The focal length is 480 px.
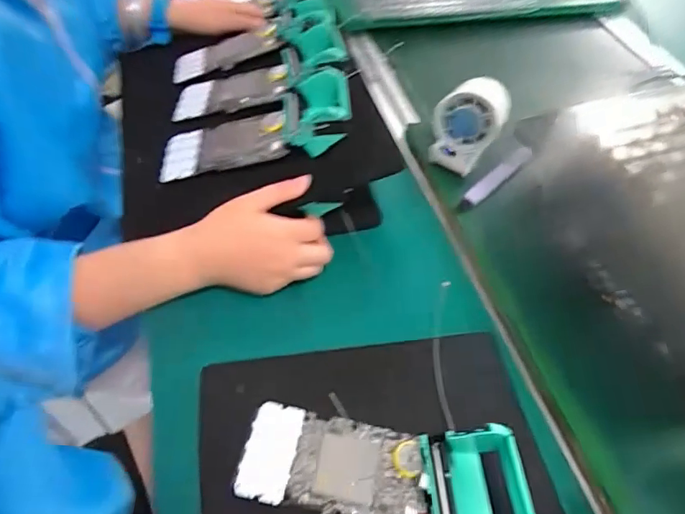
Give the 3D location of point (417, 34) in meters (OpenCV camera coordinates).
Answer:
(0.118, -0.357, 0.770)

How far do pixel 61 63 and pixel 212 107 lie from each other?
14.9 centimetres

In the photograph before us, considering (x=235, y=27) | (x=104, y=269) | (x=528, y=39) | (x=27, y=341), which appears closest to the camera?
(x=27, y=341)

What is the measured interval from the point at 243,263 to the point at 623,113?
39.7cm

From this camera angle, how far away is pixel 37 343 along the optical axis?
0.367 metres

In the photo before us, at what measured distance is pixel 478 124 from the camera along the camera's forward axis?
49.3cm

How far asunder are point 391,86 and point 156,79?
1.062 feet

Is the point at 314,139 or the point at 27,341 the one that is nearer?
the point at 27,341

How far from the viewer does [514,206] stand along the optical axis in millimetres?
521

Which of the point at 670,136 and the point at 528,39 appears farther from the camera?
the point at 528,39

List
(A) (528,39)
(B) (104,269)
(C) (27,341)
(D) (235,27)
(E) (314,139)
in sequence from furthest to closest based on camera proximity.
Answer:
(A) (528,39)
(D) (235,27)
(E) (314,139)
(B) (104,269)
(C) (27,341)

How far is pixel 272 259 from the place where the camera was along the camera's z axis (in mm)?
417

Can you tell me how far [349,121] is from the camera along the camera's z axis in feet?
1.425

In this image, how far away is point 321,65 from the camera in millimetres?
478

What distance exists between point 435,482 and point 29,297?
33.0 cm

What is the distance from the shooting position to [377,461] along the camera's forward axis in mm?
350

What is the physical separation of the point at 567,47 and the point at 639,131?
1.278 feet

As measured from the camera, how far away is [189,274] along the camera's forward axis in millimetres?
416

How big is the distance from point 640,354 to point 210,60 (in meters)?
0.561

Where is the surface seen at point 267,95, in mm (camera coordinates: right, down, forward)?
(-81, -173, 507)

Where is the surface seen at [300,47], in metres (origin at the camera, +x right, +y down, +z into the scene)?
(-0.049, -0.239, 0.542)

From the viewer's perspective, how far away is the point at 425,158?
1.833 feet

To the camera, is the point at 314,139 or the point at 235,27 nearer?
the point at 314,139
